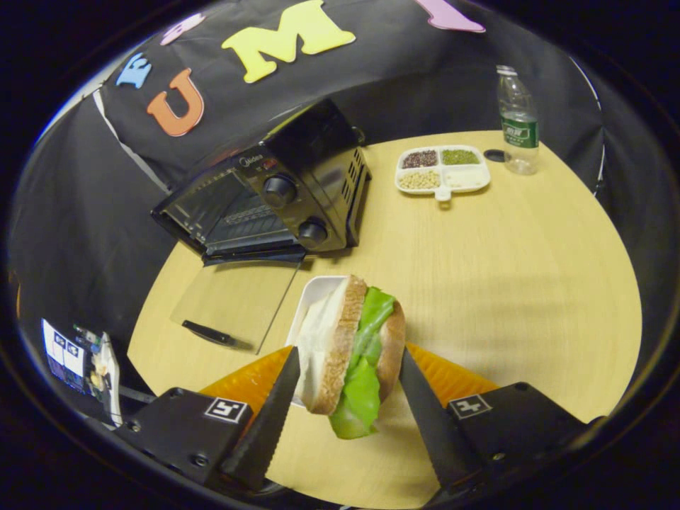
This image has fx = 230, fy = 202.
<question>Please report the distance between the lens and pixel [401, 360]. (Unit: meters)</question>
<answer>It's roughly 0.122 meters from the lens.</answer>
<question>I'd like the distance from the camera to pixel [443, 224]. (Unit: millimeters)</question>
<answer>I'd estimate 269 millimeters.</answer>
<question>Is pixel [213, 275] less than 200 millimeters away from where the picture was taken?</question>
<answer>no</answer>
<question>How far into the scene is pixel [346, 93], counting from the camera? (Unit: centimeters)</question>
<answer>The camera is 44.1 centimeters from pixel [346, 93].</answer>
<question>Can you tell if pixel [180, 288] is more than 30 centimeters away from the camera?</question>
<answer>yes</answer>
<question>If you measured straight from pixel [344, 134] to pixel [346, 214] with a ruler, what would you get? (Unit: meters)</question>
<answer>Close to 0.163 meters.</answer>
